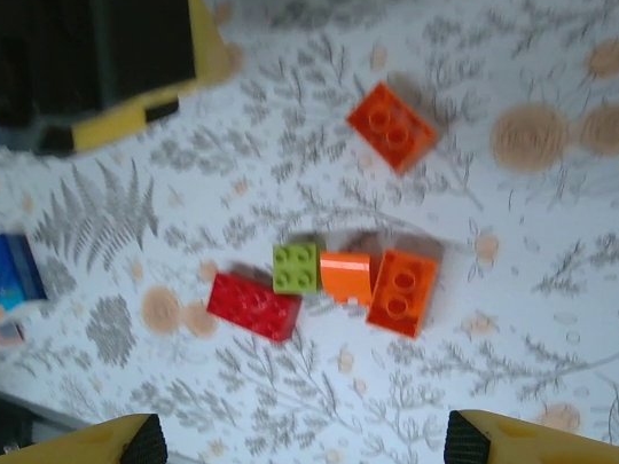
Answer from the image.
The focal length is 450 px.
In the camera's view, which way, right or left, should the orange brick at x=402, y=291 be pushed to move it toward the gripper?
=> left
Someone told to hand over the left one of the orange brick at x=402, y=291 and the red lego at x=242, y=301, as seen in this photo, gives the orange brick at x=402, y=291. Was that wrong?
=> yes
